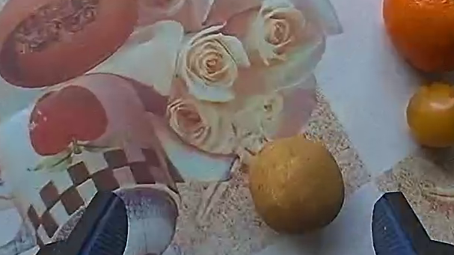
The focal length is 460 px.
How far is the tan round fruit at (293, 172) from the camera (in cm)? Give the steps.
True size ≈ 2.6 cm
Endpoints: (285, 138), (308, 231)
Apparent size = √((308 − 285)² + (231 − 138)²) = 96 px
Distance from the camera = focal length × true size / apparent size = 460 × 2.6 / 96 = 12.5 cm
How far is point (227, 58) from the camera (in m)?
0.148
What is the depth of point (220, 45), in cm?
14.9
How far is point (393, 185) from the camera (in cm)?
14.4
